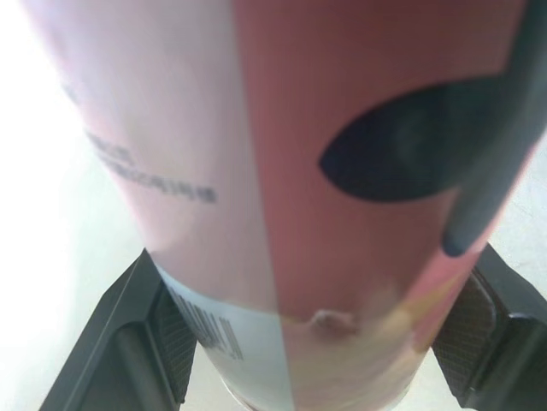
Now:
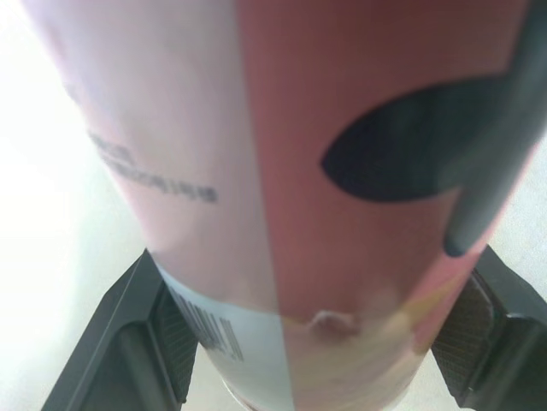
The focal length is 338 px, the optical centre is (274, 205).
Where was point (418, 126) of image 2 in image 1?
on the gripper
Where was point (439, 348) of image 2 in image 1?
on the gripper
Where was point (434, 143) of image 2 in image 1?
on the gripper
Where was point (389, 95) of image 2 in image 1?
on the gripper
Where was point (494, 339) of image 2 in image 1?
on the gripper
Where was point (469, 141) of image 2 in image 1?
on the gripper
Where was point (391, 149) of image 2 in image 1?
on the gripper
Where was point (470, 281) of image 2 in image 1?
on the gripper
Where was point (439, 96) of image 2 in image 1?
on the gripper
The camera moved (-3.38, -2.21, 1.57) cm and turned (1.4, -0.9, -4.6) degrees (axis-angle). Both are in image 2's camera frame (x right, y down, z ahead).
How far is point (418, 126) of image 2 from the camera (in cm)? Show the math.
Match in image 1: it moves with the camera, so can't triangulate
Estimated depth ≈ 4.0 cm
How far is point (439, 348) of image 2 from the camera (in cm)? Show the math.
Match in image 1: it moves with the camera, so can't triangulate
Estimated depth ≈ 7.0 cm
